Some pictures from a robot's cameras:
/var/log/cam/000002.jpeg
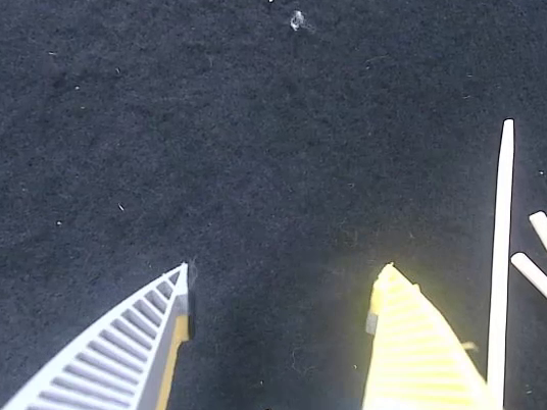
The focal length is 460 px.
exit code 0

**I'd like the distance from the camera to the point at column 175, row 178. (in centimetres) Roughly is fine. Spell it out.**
Eighteen centimetres

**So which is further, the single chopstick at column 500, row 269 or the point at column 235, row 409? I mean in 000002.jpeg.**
The single chopstick at column 500, row 269

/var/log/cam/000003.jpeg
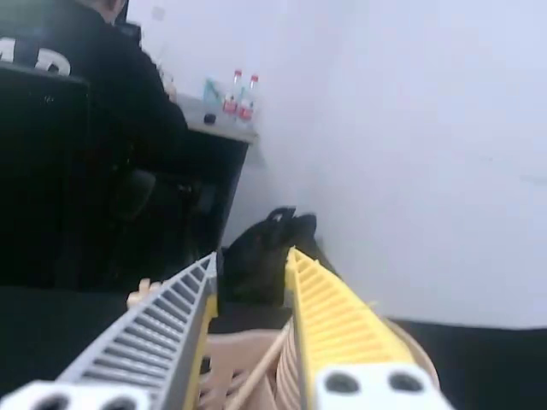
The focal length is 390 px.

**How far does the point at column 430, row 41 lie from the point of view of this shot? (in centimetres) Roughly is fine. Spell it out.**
Eighty-nine centimetres

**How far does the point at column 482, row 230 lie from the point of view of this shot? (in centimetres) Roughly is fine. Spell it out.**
Sixty-seven centimetres

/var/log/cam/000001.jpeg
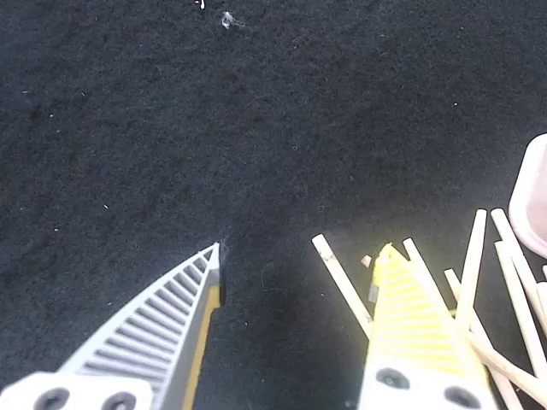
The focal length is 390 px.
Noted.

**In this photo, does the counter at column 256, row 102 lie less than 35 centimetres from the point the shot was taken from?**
Yes

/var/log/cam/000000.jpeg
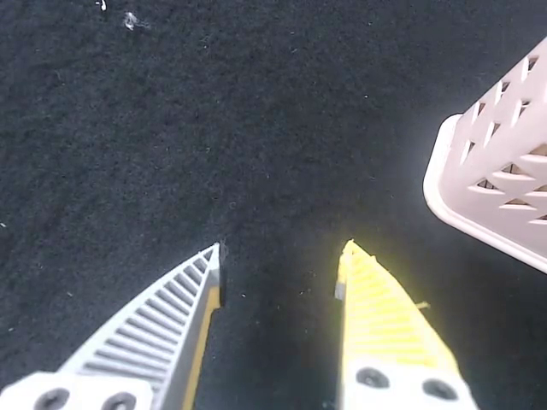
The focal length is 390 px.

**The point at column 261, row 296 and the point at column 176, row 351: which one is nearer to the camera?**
The point at column 176, row 351

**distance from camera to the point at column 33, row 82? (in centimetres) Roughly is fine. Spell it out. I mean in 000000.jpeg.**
Eighteen centimetres

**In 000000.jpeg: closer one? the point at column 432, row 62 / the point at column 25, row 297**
The point at column 25, row 297

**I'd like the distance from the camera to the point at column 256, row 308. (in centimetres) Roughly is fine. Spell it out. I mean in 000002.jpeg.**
Seventeen centimetres

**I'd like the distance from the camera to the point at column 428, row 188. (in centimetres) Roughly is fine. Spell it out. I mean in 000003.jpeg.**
Eighty-one centimetres

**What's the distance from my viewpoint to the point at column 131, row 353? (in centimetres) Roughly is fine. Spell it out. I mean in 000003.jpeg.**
Eight centimetres

